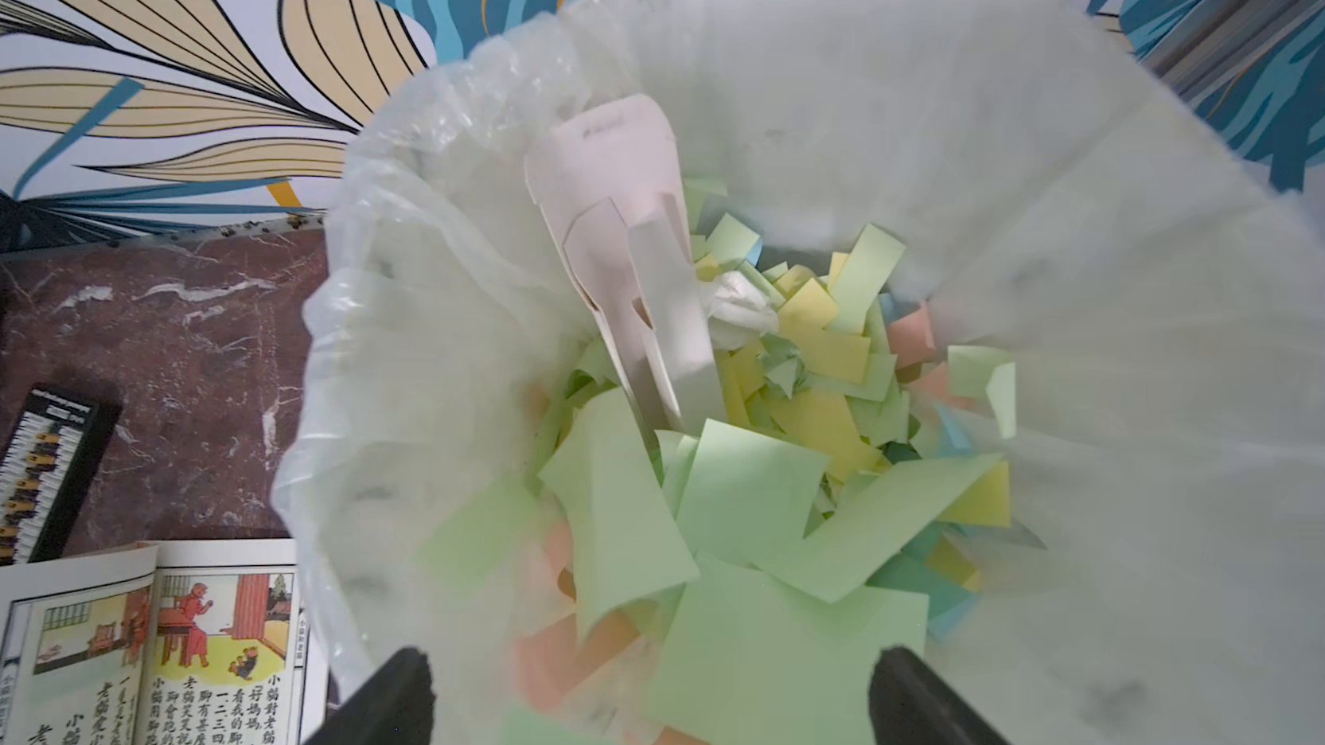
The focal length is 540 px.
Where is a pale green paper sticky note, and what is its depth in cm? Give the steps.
Position in the image: (898, 505)
Edge pixels: (790, 585), (979, 454)
Span in pixels = √((979 − 790)² + (585 − 454)²) = 230 px
Real span ≈ 7.5 cm
Distance from the camera = focal length × real span / span in pixels = 540 × 7.5 / 230 = 17.6 cm
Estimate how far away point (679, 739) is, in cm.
16.0
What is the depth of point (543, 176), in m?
0.16
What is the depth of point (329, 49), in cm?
32.3
